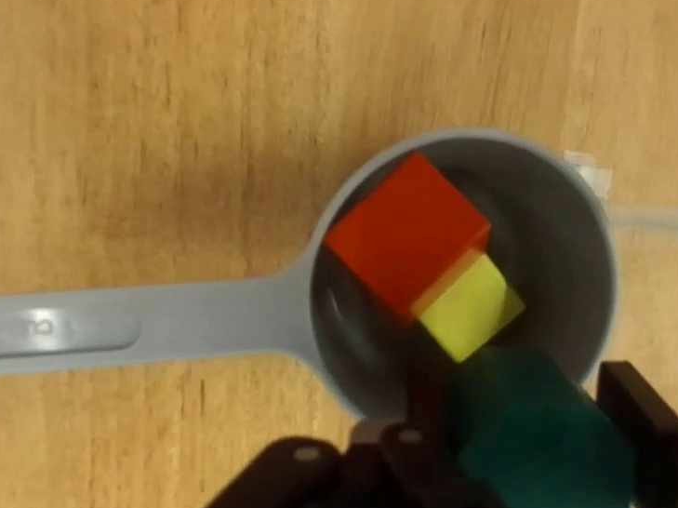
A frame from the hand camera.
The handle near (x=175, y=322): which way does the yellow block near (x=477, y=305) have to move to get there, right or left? left
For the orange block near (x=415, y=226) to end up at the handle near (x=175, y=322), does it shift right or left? left
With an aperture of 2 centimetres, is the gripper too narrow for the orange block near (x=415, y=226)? yep
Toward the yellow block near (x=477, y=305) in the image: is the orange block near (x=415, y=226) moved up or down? down
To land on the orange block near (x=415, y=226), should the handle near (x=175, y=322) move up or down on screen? up
